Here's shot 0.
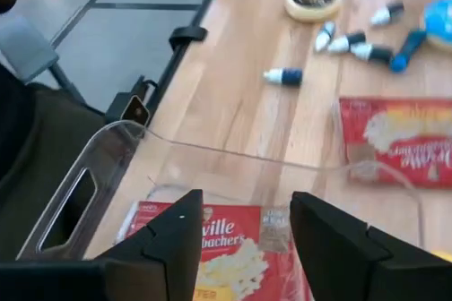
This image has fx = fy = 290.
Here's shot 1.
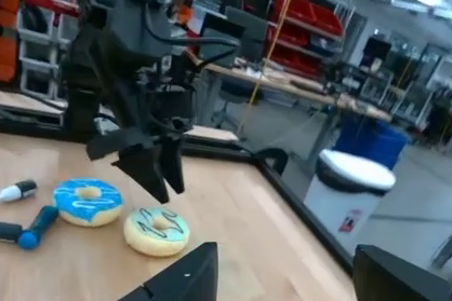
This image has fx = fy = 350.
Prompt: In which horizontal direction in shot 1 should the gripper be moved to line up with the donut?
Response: Left

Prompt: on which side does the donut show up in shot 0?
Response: Right

